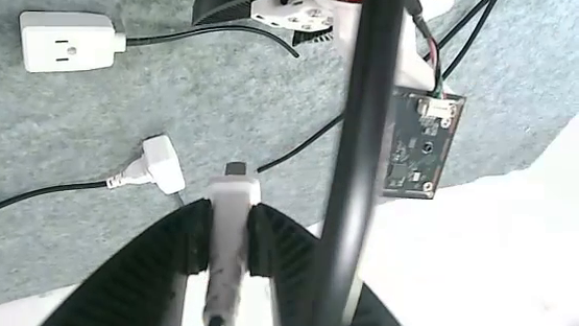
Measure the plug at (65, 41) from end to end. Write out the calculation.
True size ≈ 5.8 cm
Edge pixels: (22, 41), (125, 41)
Size in pixels = 125 - 22 = 103 px
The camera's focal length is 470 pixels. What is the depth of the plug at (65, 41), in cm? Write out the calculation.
Distance from the camera = focal length · true size / size in pixels = 470 · 5.8 / 103 = 26.5 cm
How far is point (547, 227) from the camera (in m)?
0.632
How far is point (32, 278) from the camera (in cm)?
48.4
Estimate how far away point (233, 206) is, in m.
0.132
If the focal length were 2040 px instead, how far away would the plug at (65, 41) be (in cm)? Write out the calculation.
Distance from the camera = focal length · true size / size in pixels = 2040 · 5.8 / 103 = 114.9 cm
